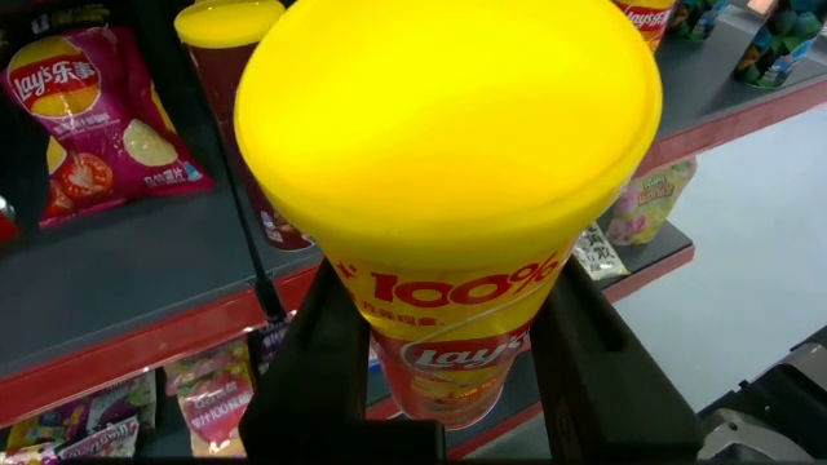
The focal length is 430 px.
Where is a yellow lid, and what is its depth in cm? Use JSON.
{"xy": [446, 120], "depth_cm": 5.8}
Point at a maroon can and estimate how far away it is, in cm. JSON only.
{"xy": [222, 26], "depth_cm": 26.5}
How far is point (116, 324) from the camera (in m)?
0.357
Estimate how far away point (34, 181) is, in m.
0.474
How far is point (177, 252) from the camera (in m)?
0.411
